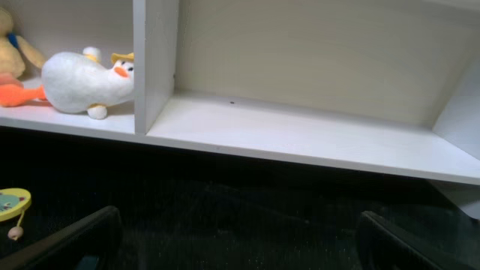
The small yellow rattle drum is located 30.8 centimetres from the end effector's fingertips.
